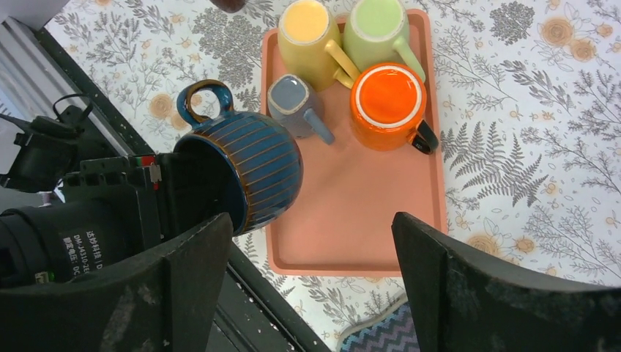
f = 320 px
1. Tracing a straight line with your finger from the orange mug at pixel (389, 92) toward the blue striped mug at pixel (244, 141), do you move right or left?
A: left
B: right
A
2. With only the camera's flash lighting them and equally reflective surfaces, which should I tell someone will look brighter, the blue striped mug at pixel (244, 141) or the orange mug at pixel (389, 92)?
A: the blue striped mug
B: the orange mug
A
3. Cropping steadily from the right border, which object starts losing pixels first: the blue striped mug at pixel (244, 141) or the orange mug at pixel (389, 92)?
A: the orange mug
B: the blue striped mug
A
